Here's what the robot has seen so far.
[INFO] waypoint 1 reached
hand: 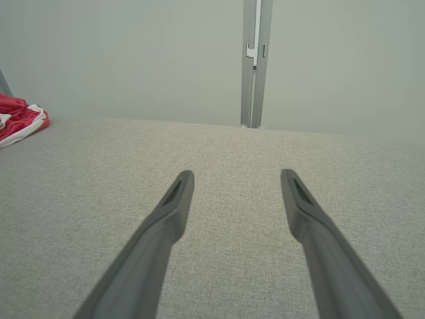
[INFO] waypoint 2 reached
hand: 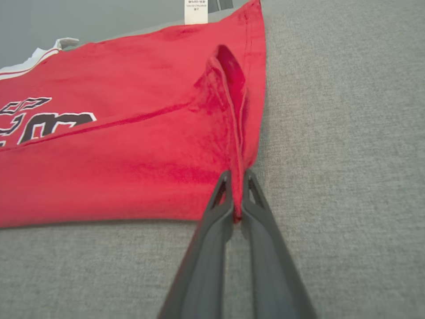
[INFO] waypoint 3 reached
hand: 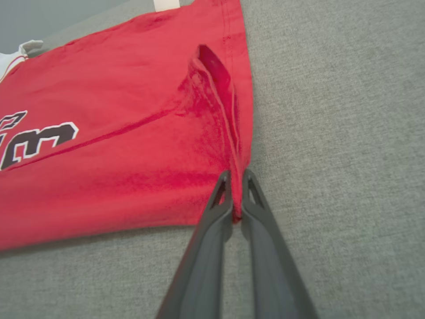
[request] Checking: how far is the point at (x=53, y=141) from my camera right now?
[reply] about 0.177 metres
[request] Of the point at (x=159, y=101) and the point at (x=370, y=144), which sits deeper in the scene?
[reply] the point at (x=159, y=101)
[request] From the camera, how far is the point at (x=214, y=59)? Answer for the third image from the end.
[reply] about 0.700 metres
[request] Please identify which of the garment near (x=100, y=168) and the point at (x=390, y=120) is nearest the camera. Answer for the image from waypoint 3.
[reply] the point at (x=390, y=120)
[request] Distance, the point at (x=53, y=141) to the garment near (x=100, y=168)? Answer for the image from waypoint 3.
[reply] about 0.064 metres
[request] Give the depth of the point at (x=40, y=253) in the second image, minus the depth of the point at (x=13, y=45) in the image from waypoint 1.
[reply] -0.689 metres
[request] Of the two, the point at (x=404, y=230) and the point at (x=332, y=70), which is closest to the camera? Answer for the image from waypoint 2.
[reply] the point at (x=404, y=230)
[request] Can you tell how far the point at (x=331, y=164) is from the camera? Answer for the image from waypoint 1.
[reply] about 0.344 metres
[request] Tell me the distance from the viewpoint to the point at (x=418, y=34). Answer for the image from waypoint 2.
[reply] about 0.160 metres
